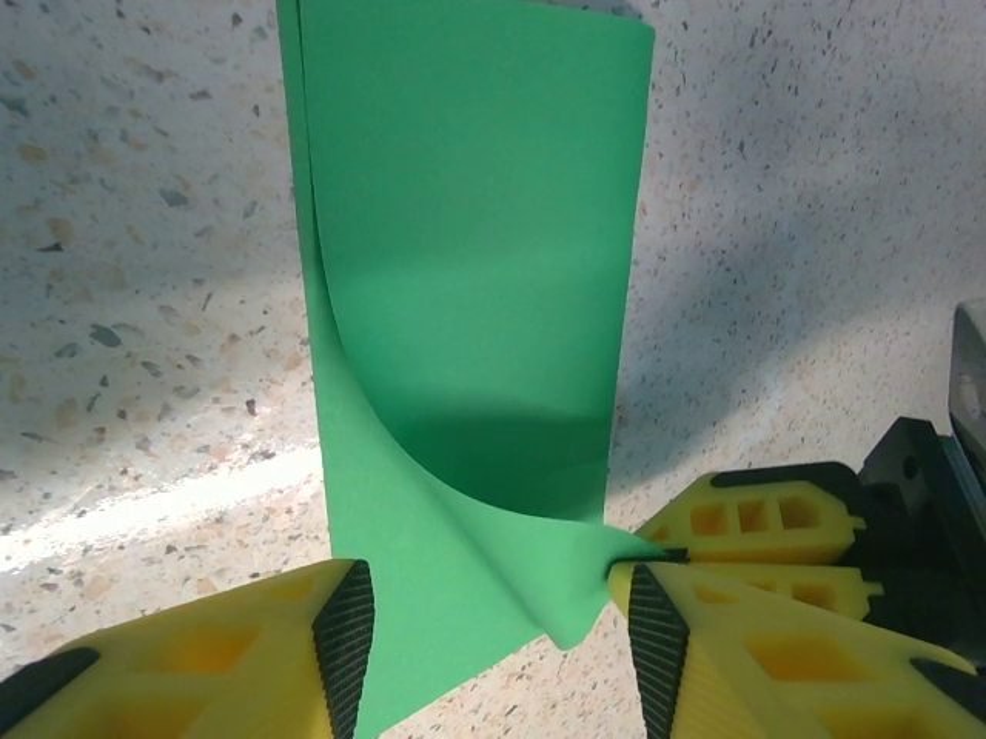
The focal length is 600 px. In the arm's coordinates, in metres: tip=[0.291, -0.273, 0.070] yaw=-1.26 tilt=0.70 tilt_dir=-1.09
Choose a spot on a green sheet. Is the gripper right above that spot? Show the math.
Green sheet: at (467, 131)
Going straight down, the gripper lands at: (334, 447)
Error right in the image ≈ 0.037 m
Error up in the image ≈ 0.067 m
Image right, in the arm's axes = (cos(yaw), sin(yaw)) = (cos(-1.26), sin(-1.26)) = (0.306, -0.952)
Image up, in the arm's axes = (-sin(yaw), cos(yaw)) = (0.952, 0.306)
Move = error right * image right + error up * image up = 0.037 * (0.306, -0.952) + 0.067 * (0.952, 0.306) = (0.075, -0.015) m
Goal = tip + move = (0.291, -0.273) + (0.075, -0.015) = (0.366, -0.288) m
Distance to move = sqrt(0.075^2 + (-0.015)^2) = 0.076 m
Lined up (within 0.02 m)? 0.076 >= 0.02, so no
